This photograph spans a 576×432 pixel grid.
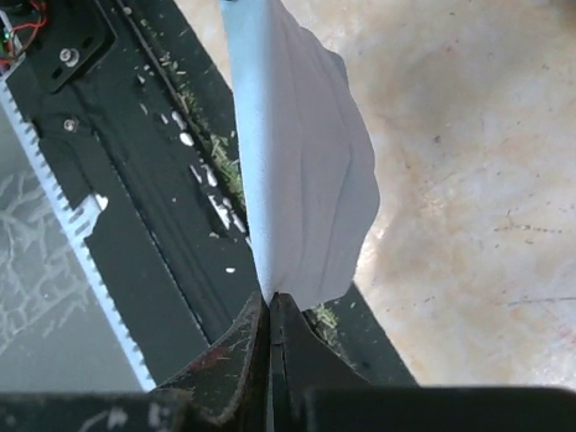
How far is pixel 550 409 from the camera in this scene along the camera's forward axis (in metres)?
0.033

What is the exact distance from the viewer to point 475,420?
33 millimetres

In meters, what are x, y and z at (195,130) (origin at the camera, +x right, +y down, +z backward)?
(-0.066, -0.061, -0.349)

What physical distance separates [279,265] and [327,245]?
3.7 cm

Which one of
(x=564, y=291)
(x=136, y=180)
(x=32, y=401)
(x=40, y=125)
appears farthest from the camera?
(x=40, y=125)

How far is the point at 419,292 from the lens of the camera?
0.903 feet

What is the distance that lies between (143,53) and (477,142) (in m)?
0.240

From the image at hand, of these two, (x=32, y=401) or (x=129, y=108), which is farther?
(x=129, y=108)

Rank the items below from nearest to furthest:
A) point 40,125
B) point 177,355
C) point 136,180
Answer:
point 177,355 → point 136,180 → point 40,125

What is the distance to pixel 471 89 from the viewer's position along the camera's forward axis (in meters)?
0.269

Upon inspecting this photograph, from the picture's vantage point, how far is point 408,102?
28.2cm

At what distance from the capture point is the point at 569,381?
9.66 inches

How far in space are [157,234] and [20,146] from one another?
0.149 meters

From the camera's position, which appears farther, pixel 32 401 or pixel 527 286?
pixel 527 286

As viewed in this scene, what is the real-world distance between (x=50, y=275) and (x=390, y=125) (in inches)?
10.80

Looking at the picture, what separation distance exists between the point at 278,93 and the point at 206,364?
3.78 inches

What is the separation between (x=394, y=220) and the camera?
28.2 centimetres

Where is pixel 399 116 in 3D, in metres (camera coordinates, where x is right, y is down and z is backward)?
(0.064, -0.057, -0.283)

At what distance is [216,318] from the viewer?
0.319 metres

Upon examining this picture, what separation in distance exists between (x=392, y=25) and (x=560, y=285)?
17.2 cm

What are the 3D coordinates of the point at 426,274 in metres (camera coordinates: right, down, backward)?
(0.079, 0.033, -0.274)

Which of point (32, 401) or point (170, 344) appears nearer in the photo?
point (32, 401)

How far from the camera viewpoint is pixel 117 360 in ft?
1.126
